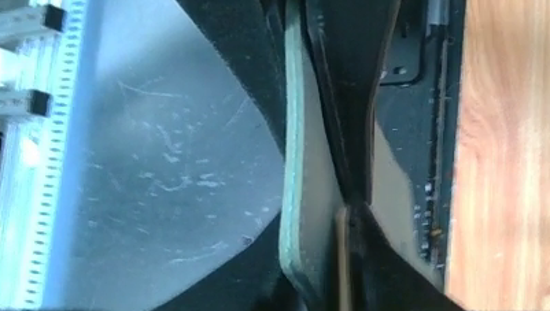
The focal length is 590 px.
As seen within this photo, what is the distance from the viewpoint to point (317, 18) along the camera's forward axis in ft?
0.347

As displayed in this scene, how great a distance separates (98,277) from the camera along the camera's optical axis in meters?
0.662

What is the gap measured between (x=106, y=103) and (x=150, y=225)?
0.165 metres

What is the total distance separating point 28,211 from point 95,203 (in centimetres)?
12.0

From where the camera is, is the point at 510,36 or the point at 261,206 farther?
the point at 261,206

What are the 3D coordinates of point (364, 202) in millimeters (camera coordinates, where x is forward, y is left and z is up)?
(135, -21, -11)

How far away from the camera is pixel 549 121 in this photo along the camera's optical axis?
15.71 inches

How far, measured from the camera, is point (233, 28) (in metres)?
0.111

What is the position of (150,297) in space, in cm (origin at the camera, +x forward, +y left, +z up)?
(61.0, 12.0, -14.1)

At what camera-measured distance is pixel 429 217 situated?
44.5cm

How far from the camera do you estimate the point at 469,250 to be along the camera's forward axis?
0.420 metres

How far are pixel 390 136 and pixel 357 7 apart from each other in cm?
38.2

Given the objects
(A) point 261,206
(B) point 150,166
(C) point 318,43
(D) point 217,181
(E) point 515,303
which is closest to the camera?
(C) point 318,43

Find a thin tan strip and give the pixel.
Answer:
(346,293)

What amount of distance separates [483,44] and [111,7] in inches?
18.26

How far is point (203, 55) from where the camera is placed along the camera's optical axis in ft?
2.031

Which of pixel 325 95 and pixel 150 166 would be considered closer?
pixel 325 95

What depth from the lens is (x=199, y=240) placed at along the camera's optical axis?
580mm
